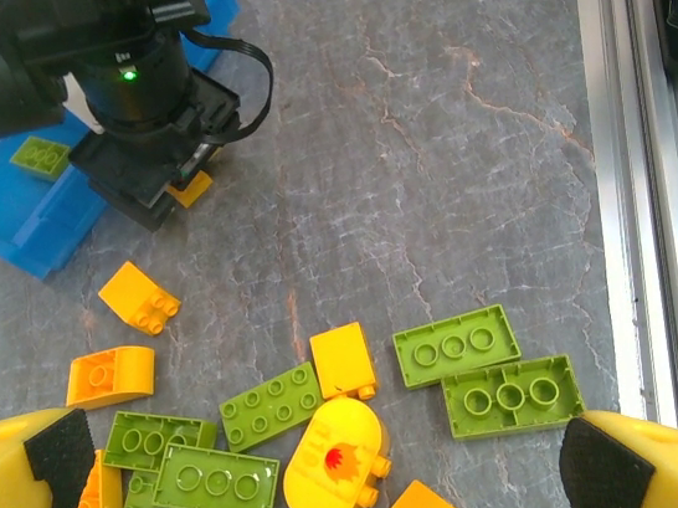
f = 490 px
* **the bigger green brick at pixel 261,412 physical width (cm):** 3.1
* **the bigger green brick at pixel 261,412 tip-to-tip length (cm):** 6.2
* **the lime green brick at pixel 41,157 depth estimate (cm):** 45.6
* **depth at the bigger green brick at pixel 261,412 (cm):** 29.0
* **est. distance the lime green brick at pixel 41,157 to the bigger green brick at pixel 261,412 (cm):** 33.7
